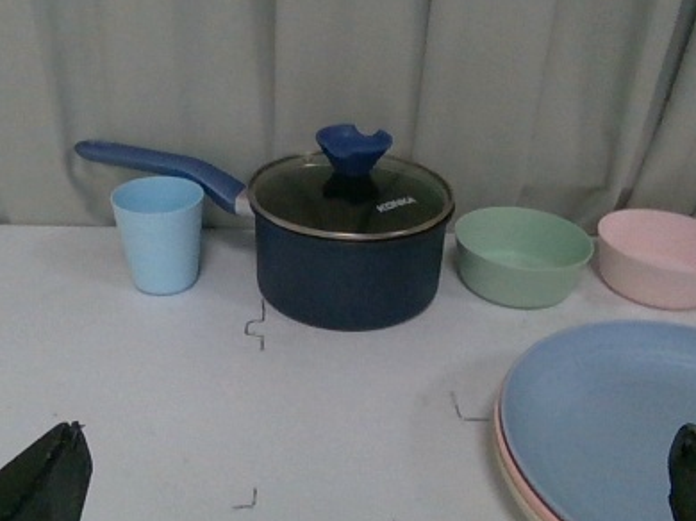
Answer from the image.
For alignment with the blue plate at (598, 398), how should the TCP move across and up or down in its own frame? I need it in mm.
Right by 198mm / down by 246mm

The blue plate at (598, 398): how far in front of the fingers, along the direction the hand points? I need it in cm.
30.5cm

